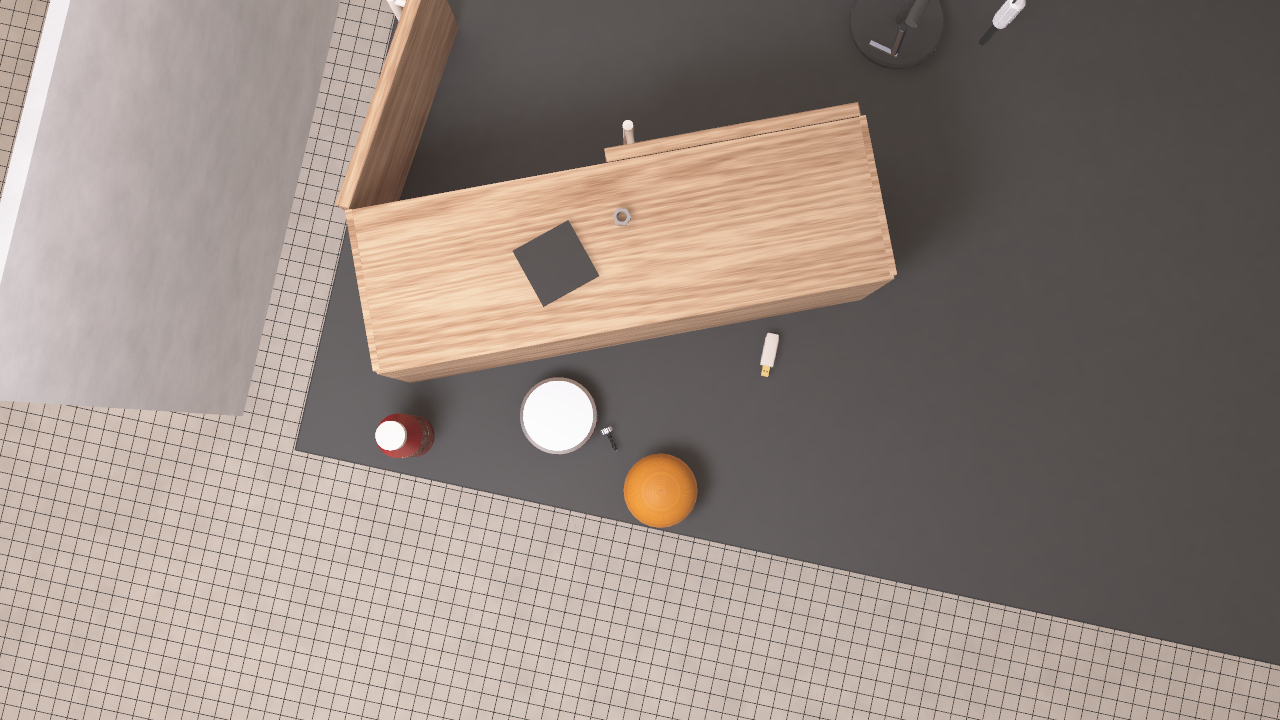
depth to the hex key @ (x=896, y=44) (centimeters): 122
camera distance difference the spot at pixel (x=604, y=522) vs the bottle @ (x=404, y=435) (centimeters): 95
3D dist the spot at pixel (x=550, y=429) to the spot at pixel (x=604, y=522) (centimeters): 87
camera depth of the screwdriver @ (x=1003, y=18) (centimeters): 141
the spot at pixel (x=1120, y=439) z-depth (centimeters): 155
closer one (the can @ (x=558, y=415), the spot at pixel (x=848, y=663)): can @ (x=558, y=415)
